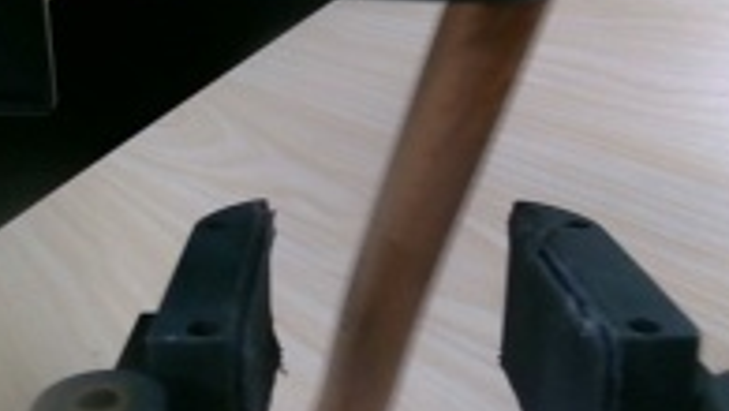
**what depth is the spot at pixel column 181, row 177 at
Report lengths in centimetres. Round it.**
41 centimetres

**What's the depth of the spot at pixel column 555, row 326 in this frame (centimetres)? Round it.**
9 centimetres

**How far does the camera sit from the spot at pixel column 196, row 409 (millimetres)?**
73 millimetres

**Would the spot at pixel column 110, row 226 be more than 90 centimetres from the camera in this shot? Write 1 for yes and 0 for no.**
0

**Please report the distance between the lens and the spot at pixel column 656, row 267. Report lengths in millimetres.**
250 millimetres

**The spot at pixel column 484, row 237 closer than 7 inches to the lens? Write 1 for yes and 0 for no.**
0

